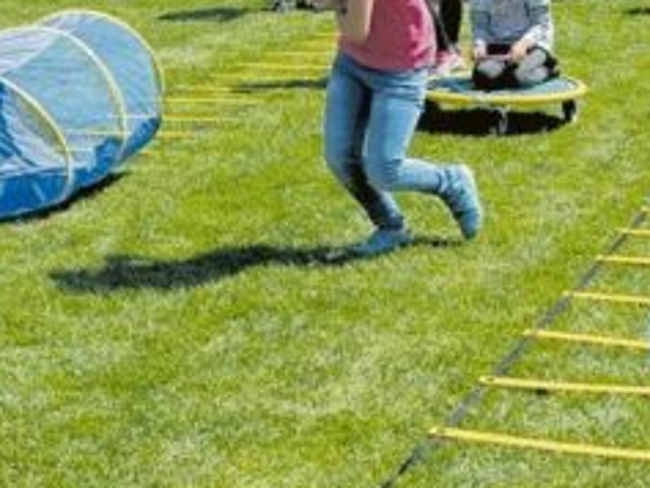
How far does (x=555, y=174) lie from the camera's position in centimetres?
967

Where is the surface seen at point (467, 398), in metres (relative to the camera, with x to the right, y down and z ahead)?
(0.51, 0.56, 6.29)

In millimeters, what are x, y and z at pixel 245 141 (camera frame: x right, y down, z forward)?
(-495, -639, 10621)

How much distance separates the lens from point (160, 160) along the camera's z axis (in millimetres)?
10250

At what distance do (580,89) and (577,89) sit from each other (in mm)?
17

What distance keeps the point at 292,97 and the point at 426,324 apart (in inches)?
197

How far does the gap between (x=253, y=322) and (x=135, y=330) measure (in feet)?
1.65

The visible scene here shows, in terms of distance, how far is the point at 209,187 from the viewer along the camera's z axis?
951 cm

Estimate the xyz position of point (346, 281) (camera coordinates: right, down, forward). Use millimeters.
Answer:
(96, 167, 7782)

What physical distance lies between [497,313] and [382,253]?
1.02 metres

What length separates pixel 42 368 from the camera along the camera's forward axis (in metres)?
6.77

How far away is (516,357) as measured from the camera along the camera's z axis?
6719 millimetres

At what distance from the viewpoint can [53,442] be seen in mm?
6004

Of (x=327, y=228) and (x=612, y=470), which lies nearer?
(x=612, y=470)

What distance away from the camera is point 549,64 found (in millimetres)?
10866

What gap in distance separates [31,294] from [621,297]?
260 cm

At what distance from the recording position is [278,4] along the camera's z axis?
16437 mm

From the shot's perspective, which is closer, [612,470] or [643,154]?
[612,470]

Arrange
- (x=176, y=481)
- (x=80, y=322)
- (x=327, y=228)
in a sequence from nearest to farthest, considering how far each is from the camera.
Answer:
(x=176, y=481) < (x=80, y=322) < (x=327, y=228)

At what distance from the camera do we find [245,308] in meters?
7.46

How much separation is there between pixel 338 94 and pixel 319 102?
382 centimetres

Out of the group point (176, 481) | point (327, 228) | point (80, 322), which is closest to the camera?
point (176, 481)
